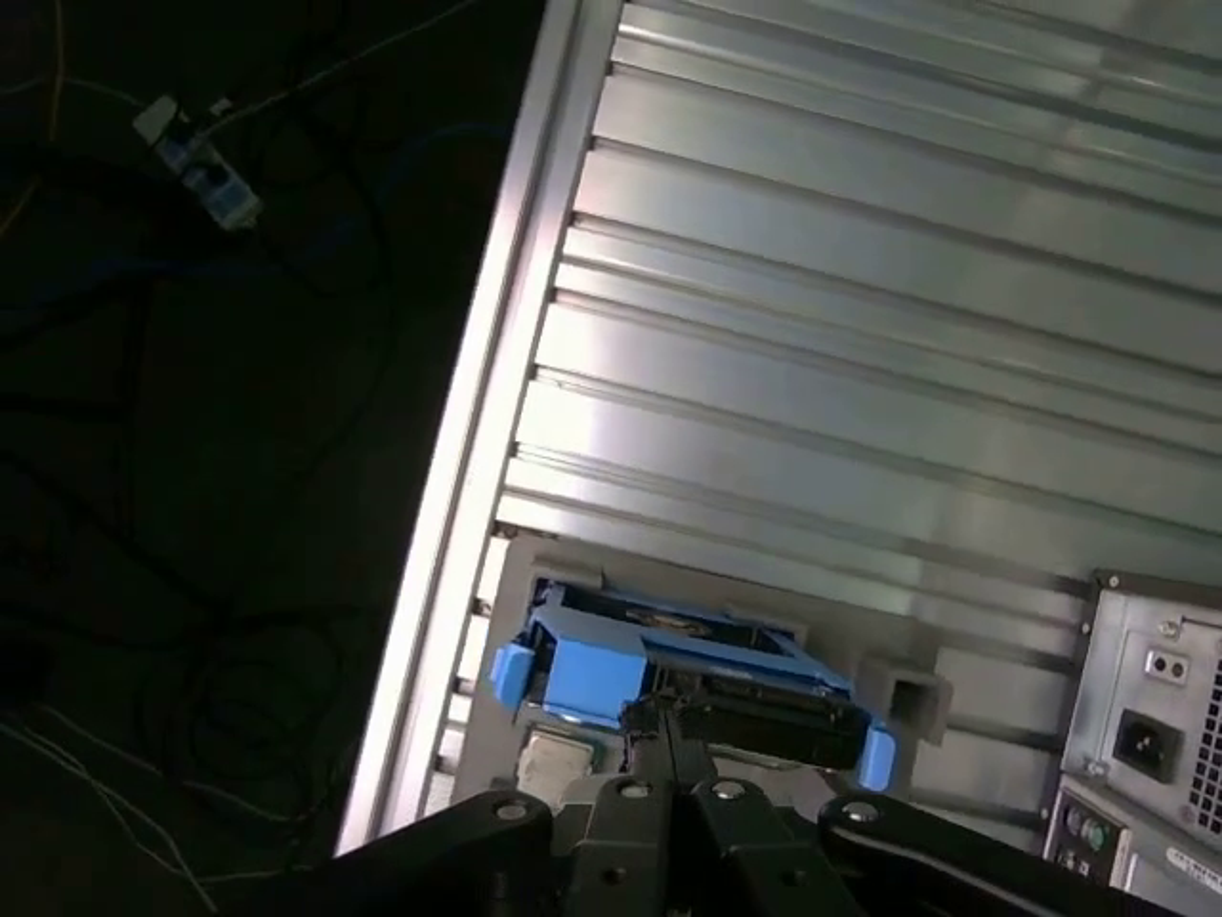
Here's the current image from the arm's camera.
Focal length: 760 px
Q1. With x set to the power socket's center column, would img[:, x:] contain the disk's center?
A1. No.

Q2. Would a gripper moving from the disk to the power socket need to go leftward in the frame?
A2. No.

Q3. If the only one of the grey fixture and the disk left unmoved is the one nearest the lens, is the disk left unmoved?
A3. Yes.

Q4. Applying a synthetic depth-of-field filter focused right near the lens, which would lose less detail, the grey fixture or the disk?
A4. The disk.

